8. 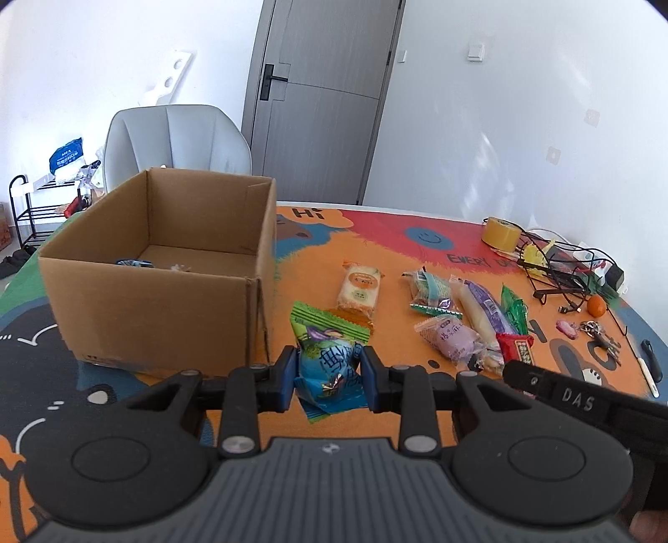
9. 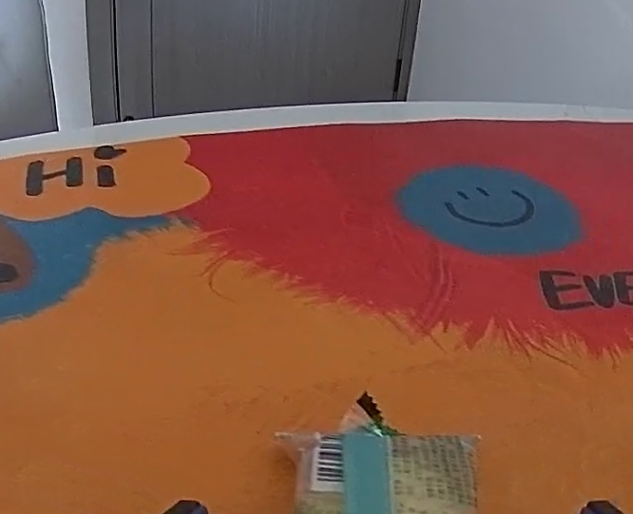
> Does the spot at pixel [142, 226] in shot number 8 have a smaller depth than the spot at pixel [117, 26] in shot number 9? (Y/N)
Y
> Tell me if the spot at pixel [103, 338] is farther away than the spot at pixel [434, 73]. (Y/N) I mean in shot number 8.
N
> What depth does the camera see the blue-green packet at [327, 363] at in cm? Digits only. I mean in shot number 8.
14.0
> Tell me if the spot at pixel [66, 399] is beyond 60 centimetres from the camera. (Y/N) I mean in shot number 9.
N
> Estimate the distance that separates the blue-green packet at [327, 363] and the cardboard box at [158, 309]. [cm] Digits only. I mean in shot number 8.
10.1
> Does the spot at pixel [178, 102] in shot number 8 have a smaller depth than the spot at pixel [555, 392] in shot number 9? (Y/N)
N
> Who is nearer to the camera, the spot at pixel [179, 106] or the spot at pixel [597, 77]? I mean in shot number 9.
spot at pixel [597, 77]
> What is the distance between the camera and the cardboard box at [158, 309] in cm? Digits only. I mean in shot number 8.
15.9
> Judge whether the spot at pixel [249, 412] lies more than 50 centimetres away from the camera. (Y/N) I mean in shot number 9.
N
